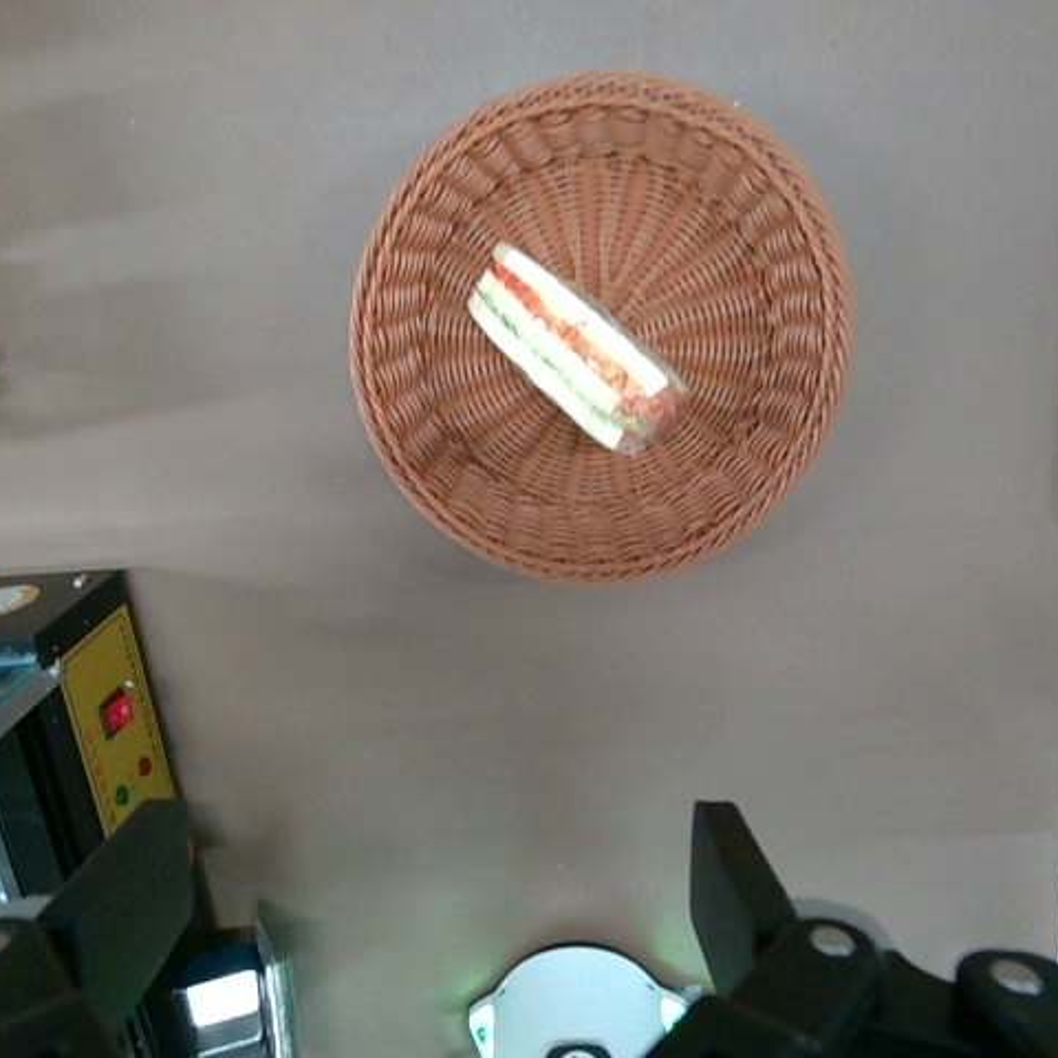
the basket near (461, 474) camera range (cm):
56
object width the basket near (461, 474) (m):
0.29
